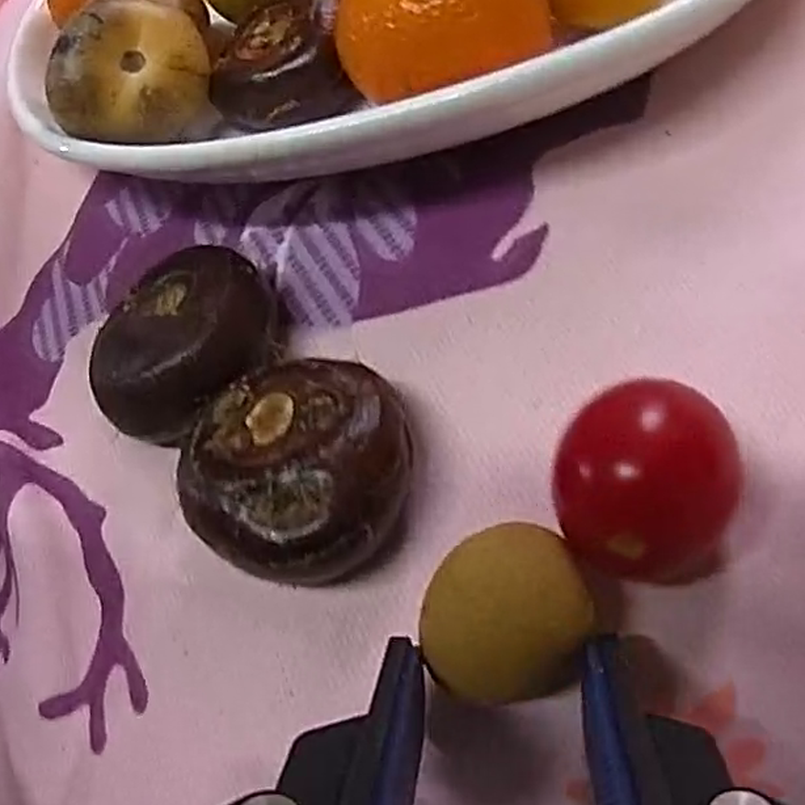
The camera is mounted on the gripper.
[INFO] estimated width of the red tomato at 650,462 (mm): 28
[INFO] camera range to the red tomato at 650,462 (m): 0.116
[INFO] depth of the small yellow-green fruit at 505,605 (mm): 116
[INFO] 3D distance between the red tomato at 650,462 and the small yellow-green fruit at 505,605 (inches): 1.2
